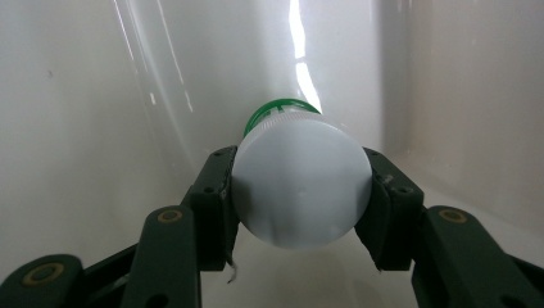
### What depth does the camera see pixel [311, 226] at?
8.4 centimeters

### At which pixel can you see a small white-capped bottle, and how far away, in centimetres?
[302, 186], 8.2 centimeters

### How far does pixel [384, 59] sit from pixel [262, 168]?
11.5 centimeters

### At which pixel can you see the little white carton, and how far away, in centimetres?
I can't find the little white carton in this picture.

